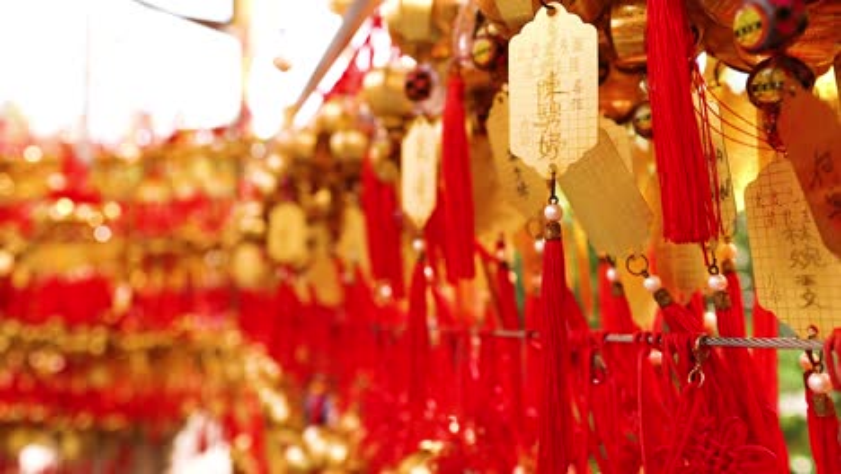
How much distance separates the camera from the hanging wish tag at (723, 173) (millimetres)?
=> 588 millimetres
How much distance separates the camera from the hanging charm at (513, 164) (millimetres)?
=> 688 millimetres
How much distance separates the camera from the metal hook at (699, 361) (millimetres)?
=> 576 millimetres
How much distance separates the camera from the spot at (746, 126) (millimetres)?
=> 625 millimetres
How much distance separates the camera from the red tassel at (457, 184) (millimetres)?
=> 729 millimetres
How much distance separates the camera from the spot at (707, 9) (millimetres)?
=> 575 millimetres
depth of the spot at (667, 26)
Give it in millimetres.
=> 559 millimetres
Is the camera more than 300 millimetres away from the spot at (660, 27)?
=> yep
